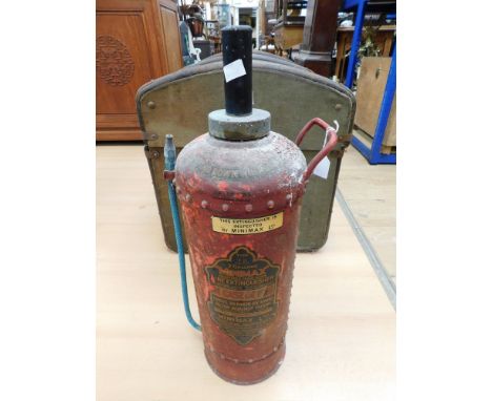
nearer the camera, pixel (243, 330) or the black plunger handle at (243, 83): The black plunger handle at (243, 83)
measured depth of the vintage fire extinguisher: 25.9 inches
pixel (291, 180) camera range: 26.0 inches
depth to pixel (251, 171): 25.0 inches
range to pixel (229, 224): 26.1 inches
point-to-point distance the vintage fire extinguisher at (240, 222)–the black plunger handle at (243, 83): 9.1 inches
